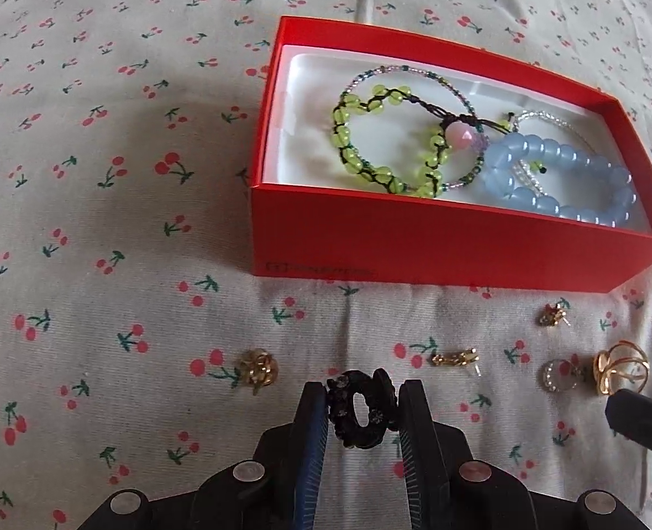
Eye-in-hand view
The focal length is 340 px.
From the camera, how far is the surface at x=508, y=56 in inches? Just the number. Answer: 9.2
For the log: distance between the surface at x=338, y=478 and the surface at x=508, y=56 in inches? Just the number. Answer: 10.8
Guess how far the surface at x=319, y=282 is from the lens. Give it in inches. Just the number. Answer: 6.3
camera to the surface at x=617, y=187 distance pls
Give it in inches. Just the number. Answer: 6.0
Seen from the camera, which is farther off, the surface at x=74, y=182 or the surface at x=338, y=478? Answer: surface at x=74, y=182
